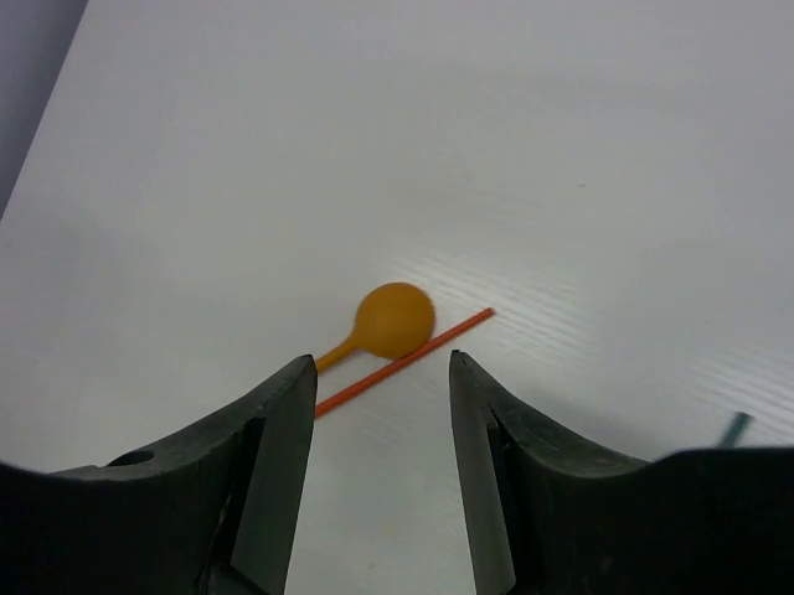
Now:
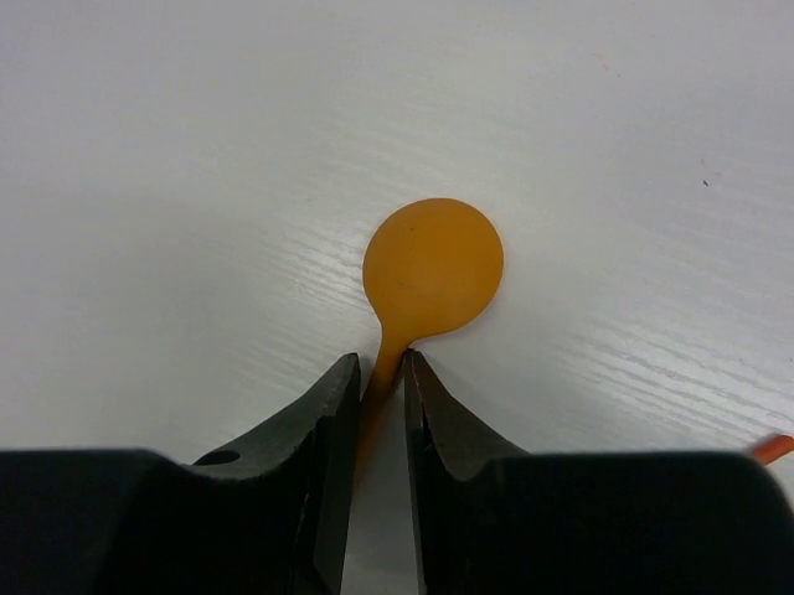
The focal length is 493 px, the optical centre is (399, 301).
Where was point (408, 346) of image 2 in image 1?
moved
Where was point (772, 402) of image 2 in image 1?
[469, 303]
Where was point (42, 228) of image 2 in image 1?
[163, 233]
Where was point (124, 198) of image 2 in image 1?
[197, 218]
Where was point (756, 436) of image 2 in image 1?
[460, 321]
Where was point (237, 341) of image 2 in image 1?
[237, 282]
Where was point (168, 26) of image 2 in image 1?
[220, 137]
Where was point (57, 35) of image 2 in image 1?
[177, 145]
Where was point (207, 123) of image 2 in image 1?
[233, 181]
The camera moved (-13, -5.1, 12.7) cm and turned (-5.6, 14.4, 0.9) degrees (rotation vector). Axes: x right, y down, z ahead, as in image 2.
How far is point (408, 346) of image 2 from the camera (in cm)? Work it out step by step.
Match in image 1: it moved, so can't triangulate
Estimated depth ≈ 14.5 cm
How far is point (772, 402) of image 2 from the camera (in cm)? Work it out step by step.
Match in image 1: (469, 303)
Lens distortion: small
With the camera's turn undone = (469, 303) rotated by (5.6, -14.4, -0.9) degrees = (344, 254)
Disparity in x = 344 − 772 = -428 px
Pixels from centre = 344 − 399 = -55 px
Depth = (focal length × move right − pixels from centre × move ahead) / disparity = (493 × (-13) − (-55) × 12.7) / (-428) = (-6409 − (-698.5)) / (-428) = -5710.5 / (-428) = 13.3 cm
